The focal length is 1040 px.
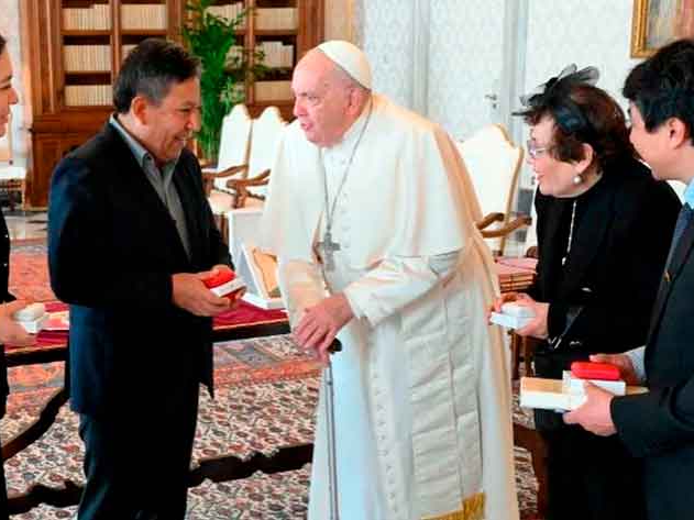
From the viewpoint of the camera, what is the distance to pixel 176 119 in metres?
2.49

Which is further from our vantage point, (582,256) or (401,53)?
(401,53)

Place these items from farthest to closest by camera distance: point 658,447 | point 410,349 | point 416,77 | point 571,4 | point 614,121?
point 416,77, point 571,4, point 410,349, point 614,121, point 658,447

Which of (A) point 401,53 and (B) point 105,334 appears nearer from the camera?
(B) point 105,334

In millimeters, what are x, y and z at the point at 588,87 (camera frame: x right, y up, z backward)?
(529, 378, -2311)

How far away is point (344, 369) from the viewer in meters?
2.86

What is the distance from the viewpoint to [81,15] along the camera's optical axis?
10179 mm

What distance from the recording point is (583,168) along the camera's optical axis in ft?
7.60

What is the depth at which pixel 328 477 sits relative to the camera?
9.76 feet

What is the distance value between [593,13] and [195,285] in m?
6.27

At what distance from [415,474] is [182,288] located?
0.84 m

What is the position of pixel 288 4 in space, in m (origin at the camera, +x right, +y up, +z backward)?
(-0.63, 2.75, -11.19)

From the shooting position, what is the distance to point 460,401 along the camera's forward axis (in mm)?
2813

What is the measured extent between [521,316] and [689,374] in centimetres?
62

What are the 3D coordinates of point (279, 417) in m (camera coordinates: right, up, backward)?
(-0.30, -0.70, -4.65)

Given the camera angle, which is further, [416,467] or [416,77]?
[416,77]

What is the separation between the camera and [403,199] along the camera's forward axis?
2.65m

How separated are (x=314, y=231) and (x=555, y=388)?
102 cm

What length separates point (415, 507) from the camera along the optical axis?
2824mm

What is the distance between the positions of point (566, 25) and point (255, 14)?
377 cm

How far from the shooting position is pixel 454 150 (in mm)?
2747

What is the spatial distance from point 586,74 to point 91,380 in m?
1.36

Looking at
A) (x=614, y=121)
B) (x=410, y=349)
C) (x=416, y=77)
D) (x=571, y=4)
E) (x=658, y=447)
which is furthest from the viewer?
(x=416, y=77)
